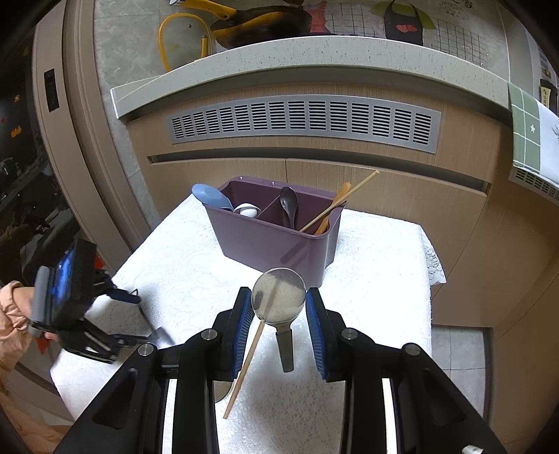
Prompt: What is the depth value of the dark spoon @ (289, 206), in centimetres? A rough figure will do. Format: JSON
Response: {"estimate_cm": 30}

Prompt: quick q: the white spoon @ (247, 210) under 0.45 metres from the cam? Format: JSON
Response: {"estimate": true}

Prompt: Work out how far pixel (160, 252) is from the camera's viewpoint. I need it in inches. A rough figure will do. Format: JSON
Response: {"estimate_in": 15}

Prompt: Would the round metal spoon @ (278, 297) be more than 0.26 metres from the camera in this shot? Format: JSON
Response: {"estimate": false}

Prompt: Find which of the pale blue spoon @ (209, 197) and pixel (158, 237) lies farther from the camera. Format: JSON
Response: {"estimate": "pixel (158, 237)"}

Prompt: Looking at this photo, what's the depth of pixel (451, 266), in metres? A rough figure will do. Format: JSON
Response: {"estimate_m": 0.40}

